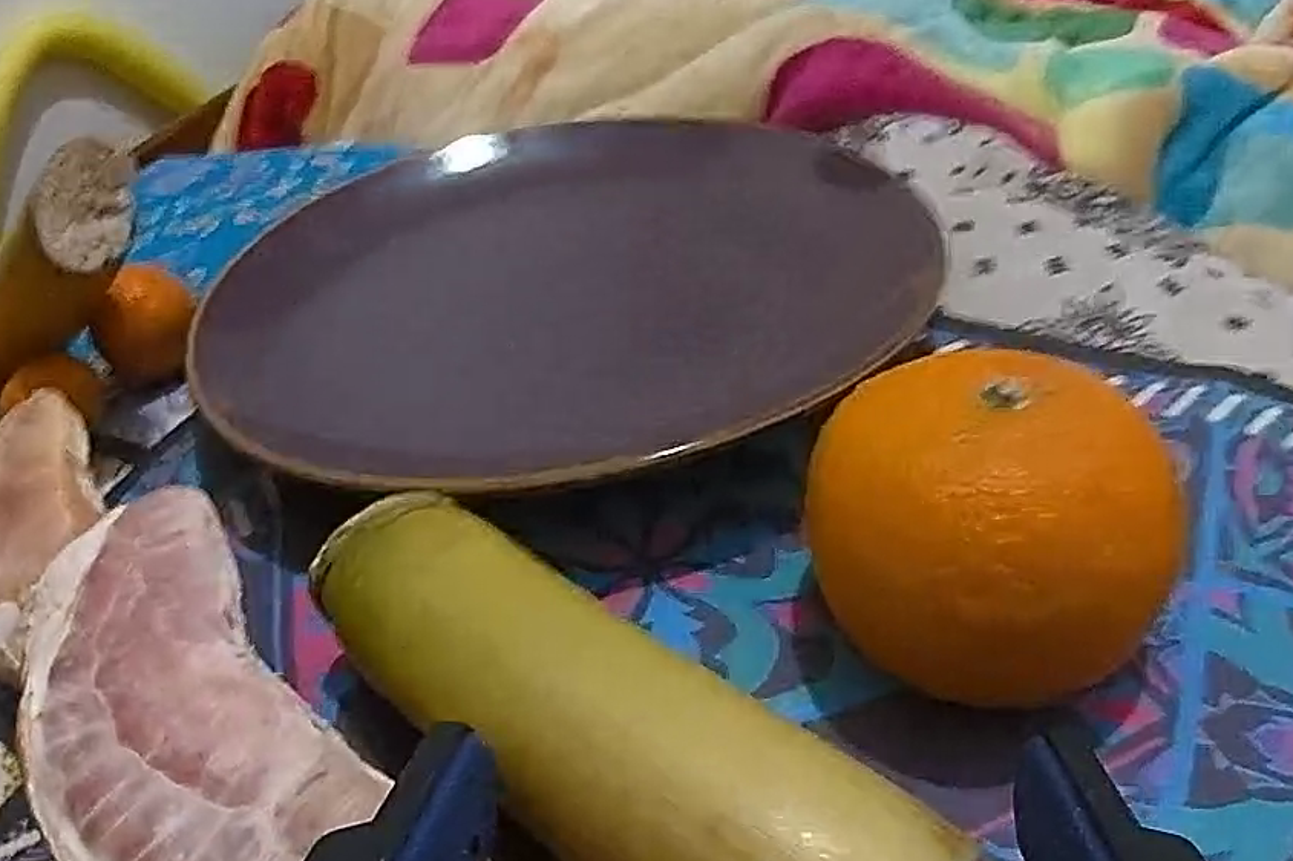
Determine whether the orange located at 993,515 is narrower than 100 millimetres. yes
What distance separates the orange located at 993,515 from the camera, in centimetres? 13.0 centimetres
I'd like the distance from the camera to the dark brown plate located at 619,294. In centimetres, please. 23.9 centimetres
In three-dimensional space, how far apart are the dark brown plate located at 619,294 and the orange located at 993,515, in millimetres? 140 millimetres
